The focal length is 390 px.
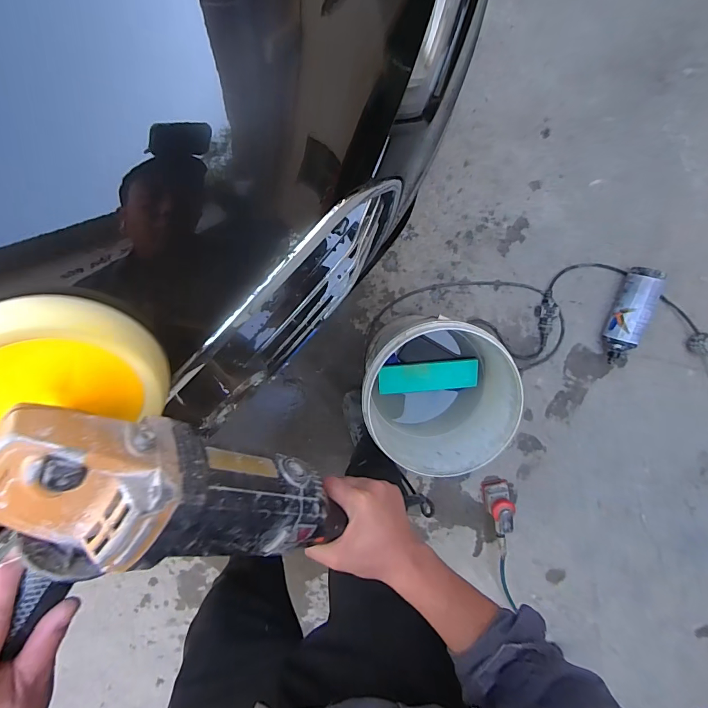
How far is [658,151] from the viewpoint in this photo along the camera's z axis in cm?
104.3

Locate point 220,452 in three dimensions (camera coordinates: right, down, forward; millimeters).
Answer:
(-107, 79, 312)

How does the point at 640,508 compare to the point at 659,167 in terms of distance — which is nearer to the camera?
the point at 659,167

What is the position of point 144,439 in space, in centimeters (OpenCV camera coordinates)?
(-13.9, 5.7, 25.9)

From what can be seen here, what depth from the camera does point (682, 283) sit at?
1204mm

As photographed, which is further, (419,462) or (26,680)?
(419,462)

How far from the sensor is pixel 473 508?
1309 millimetres

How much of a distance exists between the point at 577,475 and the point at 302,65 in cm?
137.7

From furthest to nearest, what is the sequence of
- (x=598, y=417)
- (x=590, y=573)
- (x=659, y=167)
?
(x=590, y=573) > (x=598, y=417) > (x=659, y=167)

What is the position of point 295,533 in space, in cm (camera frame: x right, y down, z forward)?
(-5.1, 15.9, 34.5)

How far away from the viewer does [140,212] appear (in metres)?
0.48

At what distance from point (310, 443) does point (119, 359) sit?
0.91 metres

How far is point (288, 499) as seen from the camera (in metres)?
0.34

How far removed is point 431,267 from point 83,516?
101.0cm

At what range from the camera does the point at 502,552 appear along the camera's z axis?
1.25 m

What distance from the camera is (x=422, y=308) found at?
1129mm

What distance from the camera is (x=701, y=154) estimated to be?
107.9cm

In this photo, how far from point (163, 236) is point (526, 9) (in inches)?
45.02

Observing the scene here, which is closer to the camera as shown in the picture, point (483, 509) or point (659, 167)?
point (659, 167)

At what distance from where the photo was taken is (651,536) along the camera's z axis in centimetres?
138.1

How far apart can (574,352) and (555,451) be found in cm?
32.8

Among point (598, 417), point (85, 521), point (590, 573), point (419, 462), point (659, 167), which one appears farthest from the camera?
point (590, 573)

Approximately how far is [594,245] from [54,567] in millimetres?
1314
